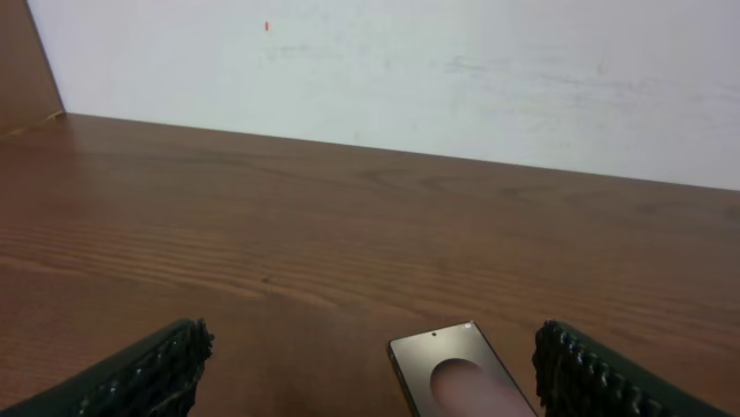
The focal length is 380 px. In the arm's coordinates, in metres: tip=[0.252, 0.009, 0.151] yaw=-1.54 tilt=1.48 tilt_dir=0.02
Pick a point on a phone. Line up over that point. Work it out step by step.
Phone: at (458, 383)
Where the gripper would land: below the image
Offset right in the image ~ 0.074 m
Offset up in the image ~ 0.093 m
Image right, in the arm's axes = (cos(yaw), sin(yaw)) = (cos(-1.54), sin(-1.54)) = (0.031, -1.000)
Image up, in the arm's axes = (-sin(yaw), cos(yaw)) = (1.000, 0.031)
Move = offset right * image right + offset up * image up = 0.074 * (0.031, -1.000) + 0.093 * (1.000, 0.031) = (0.095, -0.071) m
Goal = tip + move = (0.252, 0.009) + (0.095, -0.071) = (0.347, -0.062) m
Length of the move = sqrt(0.095**2 + (-0.071)**2) = 0.119 m
Already lined up (within 0.02 m)? 0.119 >= 0.02, so no
